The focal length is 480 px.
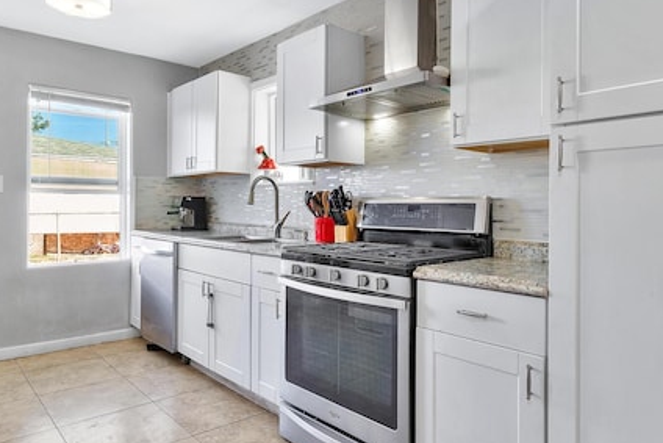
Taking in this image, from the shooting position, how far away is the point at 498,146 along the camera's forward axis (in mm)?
2116

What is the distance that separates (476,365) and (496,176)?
0.98 m

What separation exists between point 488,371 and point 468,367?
2.8 inches

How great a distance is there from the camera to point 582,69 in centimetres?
145

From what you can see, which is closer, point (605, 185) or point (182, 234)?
point (605, 185)

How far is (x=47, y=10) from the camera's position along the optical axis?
3.06 metres

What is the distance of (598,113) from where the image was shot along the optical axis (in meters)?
1.42

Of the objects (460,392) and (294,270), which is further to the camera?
(294,270)

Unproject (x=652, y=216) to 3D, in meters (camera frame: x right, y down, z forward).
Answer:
(0.83, -0.01, 1.33)

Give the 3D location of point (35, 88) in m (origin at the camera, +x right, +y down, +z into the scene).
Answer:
(-2.26, -1.02, 3.47)

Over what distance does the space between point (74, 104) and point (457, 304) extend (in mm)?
3433

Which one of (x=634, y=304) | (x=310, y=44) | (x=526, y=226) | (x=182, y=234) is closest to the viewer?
(x=634, y=304)

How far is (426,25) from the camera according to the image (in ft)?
7.82

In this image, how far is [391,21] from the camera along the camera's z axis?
95.4 inches

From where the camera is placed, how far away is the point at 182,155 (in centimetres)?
399

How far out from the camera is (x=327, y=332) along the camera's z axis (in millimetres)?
2145

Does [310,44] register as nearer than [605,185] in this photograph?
No

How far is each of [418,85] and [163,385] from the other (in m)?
2.33

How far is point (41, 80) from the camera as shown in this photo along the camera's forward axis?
11.4ft

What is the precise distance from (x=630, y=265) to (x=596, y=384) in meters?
0.35

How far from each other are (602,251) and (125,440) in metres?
2.18

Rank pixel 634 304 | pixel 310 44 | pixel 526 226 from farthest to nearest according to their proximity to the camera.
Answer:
1. pixel 310 44
2. pixel 526 226
3. pixel 634 304

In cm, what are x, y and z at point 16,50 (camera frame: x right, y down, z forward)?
(-234, -127, 336)
